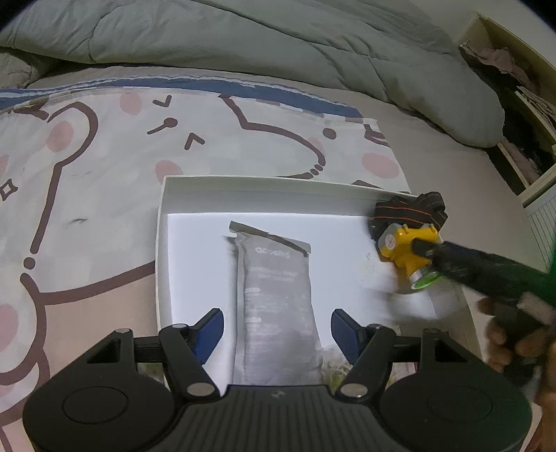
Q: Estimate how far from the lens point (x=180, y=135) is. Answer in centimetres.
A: 26.4 cm
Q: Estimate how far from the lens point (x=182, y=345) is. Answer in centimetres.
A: 8.5 cm
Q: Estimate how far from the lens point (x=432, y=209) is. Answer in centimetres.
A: 25.8 cm
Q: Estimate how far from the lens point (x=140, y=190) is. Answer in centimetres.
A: 22.8 cm
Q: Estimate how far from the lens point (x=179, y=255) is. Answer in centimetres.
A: 21.3 cm
